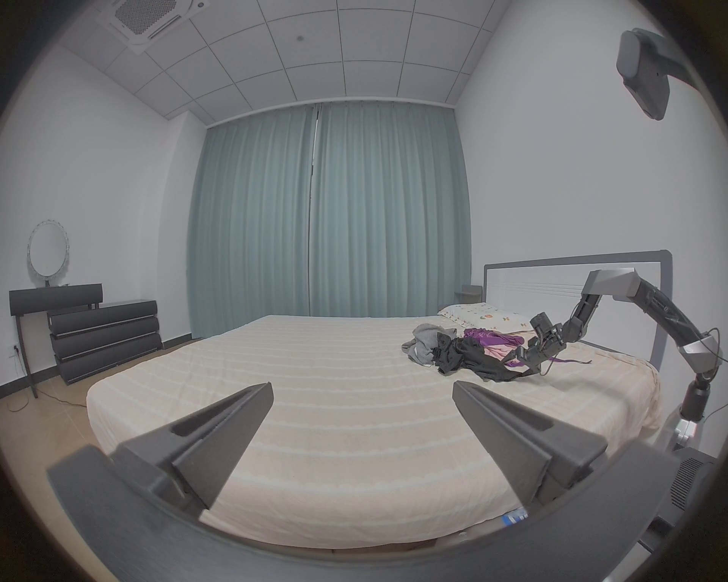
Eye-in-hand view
Please report the distance between the lens and point (189, 310). Roughly is fine.
The depth is 2.0 metres.
Quick one: depth of point (280, 327)? Roughly is fine.
The depth is 1.3 metres.
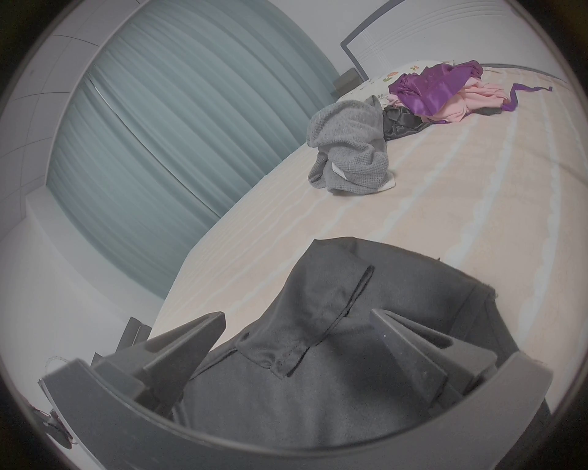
Please report the distance between the lens and point (206, 228). Roughly is fine.
The depth is 1.4 metres.
Quick one: depth of point (265, 186)? Roughly is fine.
The depth is 0.8 metres.
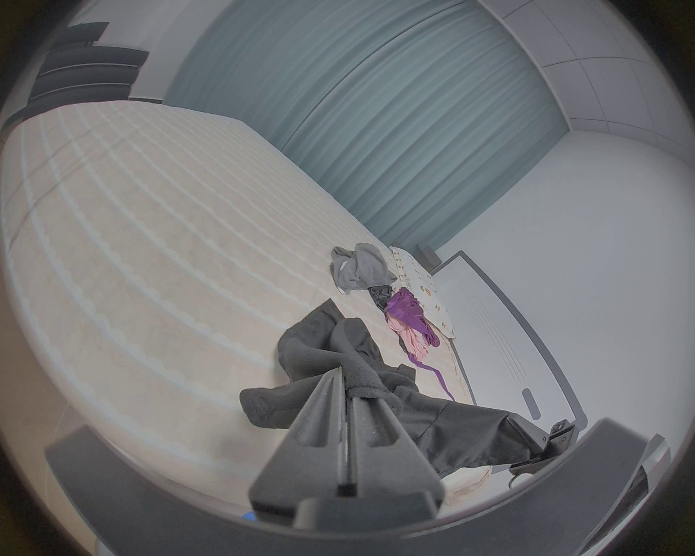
Please report the distance between the lens and point (331, 154). Roughly is fine.
The depth is 1.4 metres.
Quick one: depth of point (425, 261)? Roughly is fine.
The depth is 1.7 metres.
